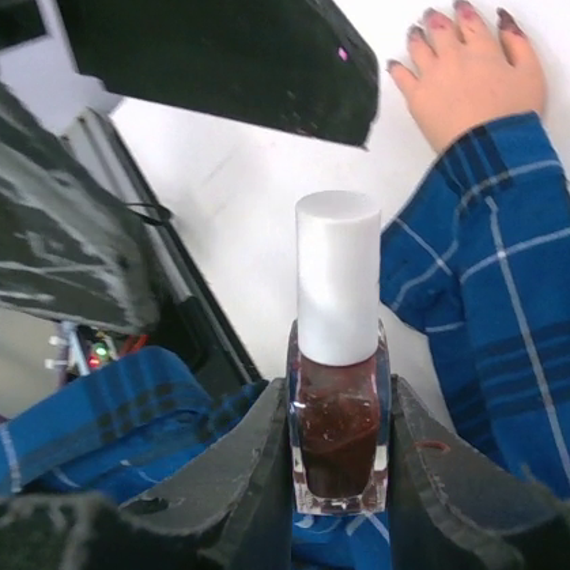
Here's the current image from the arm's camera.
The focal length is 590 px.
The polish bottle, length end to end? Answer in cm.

6.4 cm

